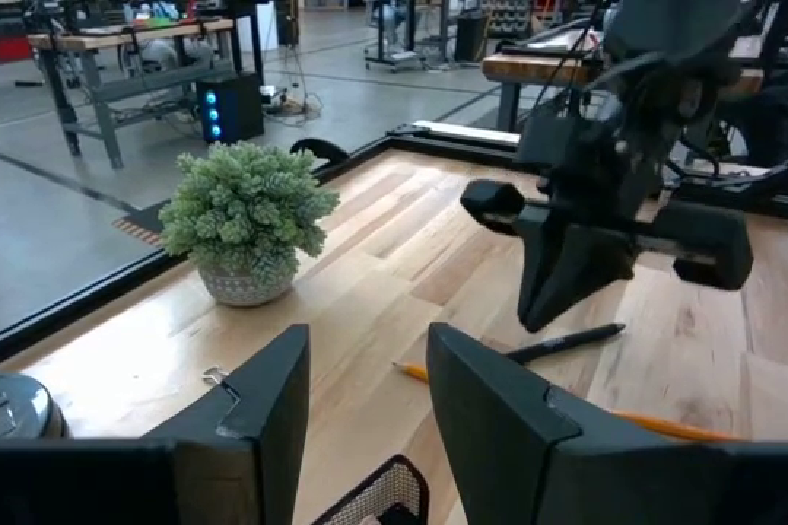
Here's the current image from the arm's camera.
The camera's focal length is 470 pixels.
Which side of the gripper jaws is the black pen seen at (556,344) on in the image, right or left? Format: JSON
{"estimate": "right"}
Moving 32 cm along the pointing direction, do the gripper's fingertips overshoot the black pen seen at (556,344)? Format: JSON
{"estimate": true}
